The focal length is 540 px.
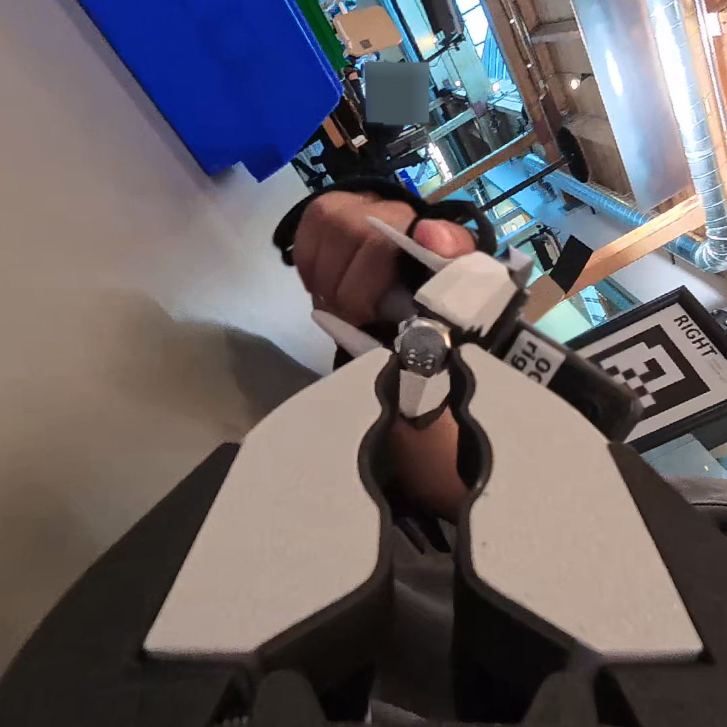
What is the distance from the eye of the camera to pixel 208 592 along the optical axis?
0.070 meters

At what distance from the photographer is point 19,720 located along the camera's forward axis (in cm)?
5.9

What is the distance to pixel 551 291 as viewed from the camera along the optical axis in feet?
8.427

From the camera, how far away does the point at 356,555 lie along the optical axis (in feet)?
0.240

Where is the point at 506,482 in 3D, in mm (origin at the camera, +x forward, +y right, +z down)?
(83, 23, 19)

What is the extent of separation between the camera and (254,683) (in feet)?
0.203

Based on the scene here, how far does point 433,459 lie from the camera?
0.391 m

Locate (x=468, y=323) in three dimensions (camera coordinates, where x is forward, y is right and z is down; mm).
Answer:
(176, 36, -13)

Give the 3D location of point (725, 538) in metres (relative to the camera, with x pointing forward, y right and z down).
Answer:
(0.069, 0.051, 0.025)

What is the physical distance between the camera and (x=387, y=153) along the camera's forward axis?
3.836 meters

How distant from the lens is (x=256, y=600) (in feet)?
0.226

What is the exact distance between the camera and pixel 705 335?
0.781 meters
